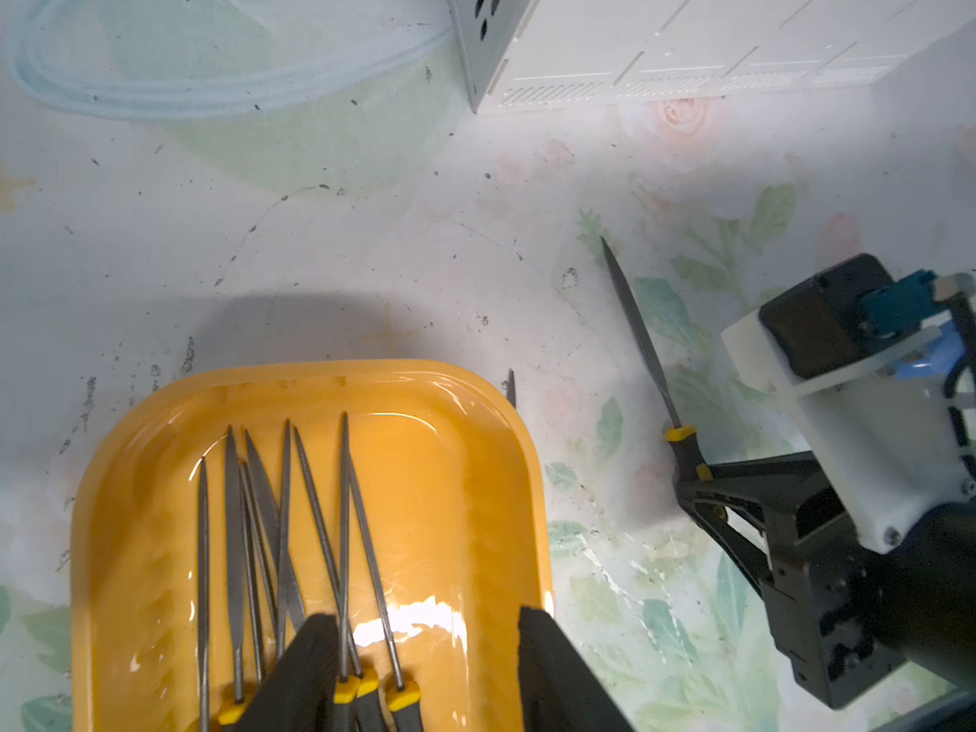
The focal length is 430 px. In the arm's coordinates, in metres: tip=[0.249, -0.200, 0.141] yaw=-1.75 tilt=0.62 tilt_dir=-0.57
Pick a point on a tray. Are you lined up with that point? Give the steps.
Tray: at (447, 467)
Where the gripper would land if lowered straight down: (361, 504)
Error right in the picture ≈ 0.046 m
Error up in the picture ≈ 0.015 m
Picture right, in the arm's axes = (cos(yaw), sin(yaw)) = (cos(-1.75), sin(-1.75)) = (-0.178, -0.984)
Picture up, in the arm's axes = (-sin(yaw), cos(yaw)) = (0.984, -0.178)
Move = error right × picture right + error up × picture up = 0.046 × (-0.178, -0.984) + 0.015 × (0.984, -0.178) = (0.007, -0.048) m
Target = tip + move = (0.249, -0.200) + (0.007, -0.048) = (0.256, -0.248) m
Distance to move = √(0.007² + (-0.048)²) = 0.049 m
Lined up (within 0.02 m)? 0.049 ≥ 0.02, so no
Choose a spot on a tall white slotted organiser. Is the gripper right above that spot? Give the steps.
Tall white slotted organiser: at (572, 31)
Where the gripper would land if lowered straight down: (361, 504)
Error right in the picture ≈ 0.092 m
Error up in the picture ≈ 0.212 m
Picture right, in the arm's axes = (cos(yaw), sin(yaw)) = (cos(-1.75), sin(-1.75)) = (-0.178, -0.984)
Picture up, in the arm's axes = (-sin(yaw), cos(yaw)) = (0.984, -0.178)
Move = error right × picture right + error up × picture up = 0.092 × (-0.178, -0.984) + 0.212 × (0.984, -0.178) = (0.192, -0.128) m
Target = tip + move = (0.249, -0.200) + (0.192, -0.128) = (0.441, -0.328) m
Distance to move = √(0.192² + (-0.128)²) = 0.231 m
Lined up (within 0.02 m)? 0.231 ≥ 0.02, so no
